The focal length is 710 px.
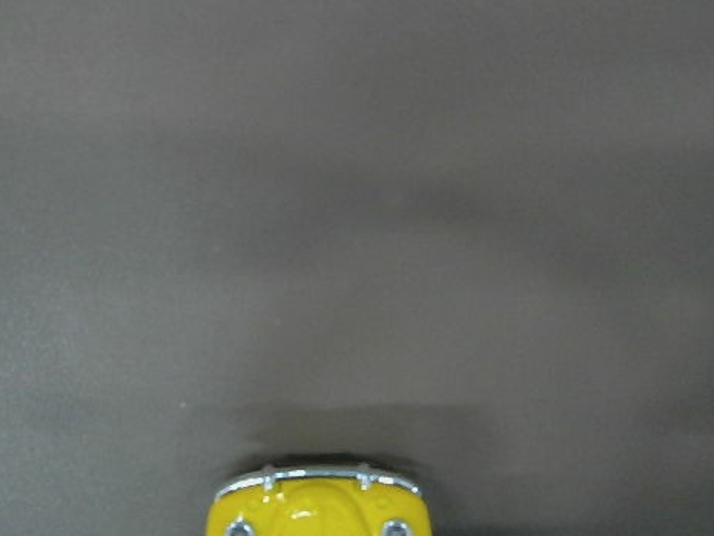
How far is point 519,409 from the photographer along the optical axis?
0.520 feet

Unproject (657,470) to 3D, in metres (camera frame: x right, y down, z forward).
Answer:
(0.069, 0.047, 0.172)

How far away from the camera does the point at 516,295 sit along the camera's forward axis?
0.143 metres

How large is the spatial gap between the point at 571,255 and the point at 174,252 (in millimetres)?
75

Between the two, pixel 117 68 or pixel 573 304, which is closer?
pixel 117 68

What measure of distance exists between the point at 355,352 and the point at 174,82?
0.065 meters

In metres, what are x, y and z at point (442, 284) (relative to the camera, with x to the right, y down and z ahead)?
(0.017, 0.003, 0.140)

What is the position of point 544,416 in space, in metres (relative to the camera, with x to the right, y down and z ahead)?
(0.041, 0.032, 0.160)

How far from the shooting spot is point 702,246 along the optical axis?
14.0 cm

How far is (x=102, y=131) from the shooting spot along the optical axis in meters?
0.118

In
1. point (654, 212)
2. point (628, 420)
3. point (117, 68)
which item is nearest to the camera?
point (117, 68)

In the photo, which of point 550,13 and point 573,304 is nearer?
point 550,13

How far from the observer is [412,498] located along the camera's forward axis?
0.154 metres

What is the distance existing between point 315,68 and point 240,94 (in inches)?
0.52

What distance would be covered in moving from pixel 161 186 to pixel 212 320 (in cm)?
3.0

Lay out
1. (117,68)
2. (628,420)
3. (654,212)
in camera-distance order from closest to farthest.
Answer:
(117,68)
(654,212)
(628,420)

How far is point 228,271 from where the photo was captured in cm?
13.5

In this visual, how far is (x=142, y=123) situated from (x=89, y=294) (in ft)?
0.122

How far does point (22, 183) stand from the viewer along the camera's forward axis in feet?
0.400

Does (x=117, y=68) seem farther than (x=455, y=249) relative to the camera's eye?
No

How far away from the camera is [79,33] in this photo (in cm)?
10.9

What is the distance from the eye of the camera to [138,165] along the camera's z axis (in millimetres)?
122

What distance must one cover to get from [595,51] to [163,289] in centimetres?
8.8
